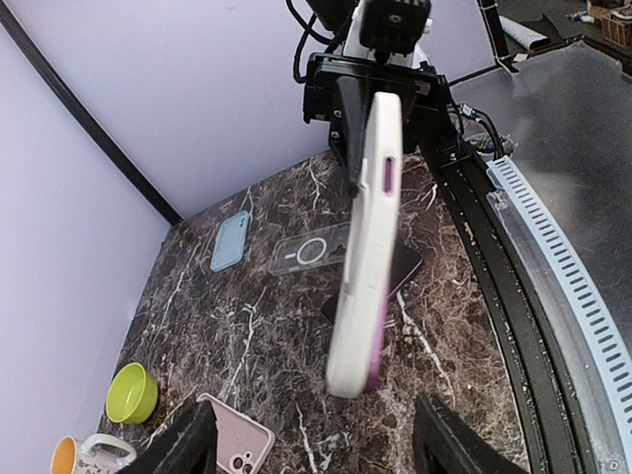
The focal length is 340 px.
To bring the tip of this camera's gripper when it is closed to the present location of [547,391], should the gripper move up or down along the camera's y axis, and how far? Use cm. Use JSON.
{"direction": "down", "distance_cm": 9.0}

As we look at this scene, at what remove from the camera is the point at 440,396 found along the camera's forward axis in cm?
30.0

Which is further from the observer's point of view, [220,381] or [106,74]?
[106,74]

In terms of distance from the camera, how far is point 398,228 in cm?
48.9

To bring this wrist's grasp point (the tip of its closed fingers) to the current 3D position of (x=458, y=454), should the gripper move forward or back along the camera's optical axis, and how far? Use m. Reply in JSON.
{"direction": "back", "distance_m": 0.033}

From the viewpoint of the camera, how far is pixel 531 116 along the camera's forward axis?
49.0cm

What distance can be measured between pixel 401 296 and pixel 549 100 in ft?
1.59

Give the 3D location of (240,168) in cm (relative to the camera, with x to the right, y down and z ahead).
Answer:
(-18.3, -19.1, 89.5)

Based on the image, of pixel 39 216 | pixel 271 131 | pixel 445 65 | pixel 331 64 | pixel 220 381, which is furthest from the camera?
pixel 271 131

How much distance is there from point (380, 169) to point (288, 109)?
0.69 metres

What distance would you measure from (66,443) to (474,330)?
57.9 cm

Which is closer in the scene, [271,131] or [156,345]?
[156,345]

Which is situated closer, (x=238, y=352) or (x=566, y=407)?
(x=566, y=407)

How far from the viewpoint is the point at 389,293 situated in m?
0.41

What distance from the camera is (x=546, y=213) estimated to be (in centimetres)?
36.3

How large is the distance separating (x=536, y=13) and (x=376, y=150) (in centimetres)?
392.5

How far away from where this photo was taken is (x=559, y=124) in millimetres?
442

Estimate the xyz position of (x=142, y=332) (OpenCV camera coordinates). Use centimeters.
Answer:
(-35.4, 20.0, 65.0)

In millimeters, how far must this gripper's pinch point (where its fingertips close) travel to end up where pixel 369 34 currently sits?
196

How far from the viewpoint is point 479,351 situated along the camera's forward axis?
12.22 inches

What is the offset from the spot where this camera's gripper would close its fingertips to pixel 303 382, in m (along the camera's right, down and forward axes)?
(-0.008, 0.124, 0.302)

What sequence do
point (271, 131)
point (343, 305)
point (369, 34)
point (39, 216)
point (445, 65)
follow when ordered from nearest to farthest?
point (343, 305), point (369, 34), point (39, 216), point (445, 65), point (271, 131)

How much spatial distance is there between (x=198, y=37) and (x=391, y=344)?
72.2cm

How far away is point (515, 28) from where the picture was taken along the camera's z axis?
2.27 meters

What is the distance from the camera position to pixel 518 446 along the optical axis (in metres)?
0.22

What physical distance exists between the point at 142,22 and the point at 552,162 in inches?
33.98

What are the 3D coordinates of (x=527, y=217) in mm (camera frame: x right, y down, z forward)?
(285, -27, 376)
